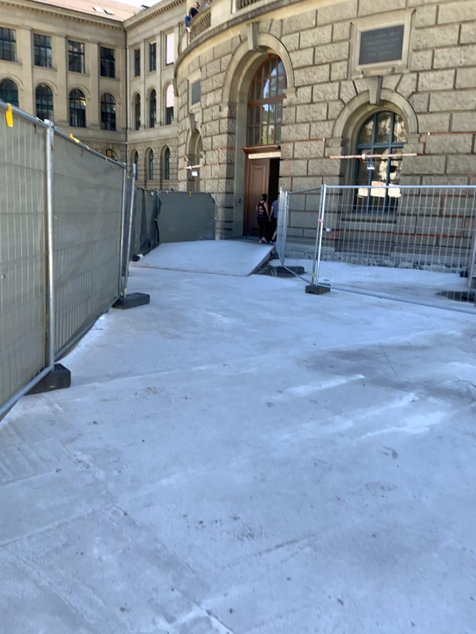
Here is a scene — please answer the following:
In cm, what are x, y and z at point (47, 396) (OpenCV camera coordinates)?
(-141, 60, 390)

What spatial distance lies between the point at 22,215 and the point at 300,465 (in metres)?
2.36

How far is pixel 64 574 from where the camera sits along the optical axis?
2.05 m

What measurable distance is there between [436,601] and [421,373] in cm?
313

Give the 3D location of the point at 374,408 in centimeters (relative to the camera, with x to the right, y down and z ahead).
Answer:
(104, 72, 407)

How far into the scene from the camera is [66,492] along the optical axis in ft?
8.65

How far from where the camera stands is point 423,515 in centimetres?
261

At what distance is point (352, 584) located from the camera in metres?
2.09

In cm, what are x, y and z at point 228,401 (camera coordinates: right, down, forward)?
(-8, 66, 406)

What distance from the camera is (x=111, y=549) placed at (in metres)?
2.22

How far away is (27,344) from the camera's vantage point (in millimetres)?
3750

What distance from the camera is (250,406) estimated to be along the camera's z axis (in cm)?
398

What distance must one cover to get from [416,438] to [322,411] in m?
0.71

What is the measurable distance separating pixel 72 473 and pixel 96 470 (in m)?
0.13

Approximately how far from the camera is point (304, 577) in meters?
2.12

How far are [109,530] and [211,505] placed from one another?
505mm

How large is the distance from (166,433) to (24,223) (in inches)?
65.9

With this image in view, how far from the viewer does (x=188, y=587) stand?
2.03 m
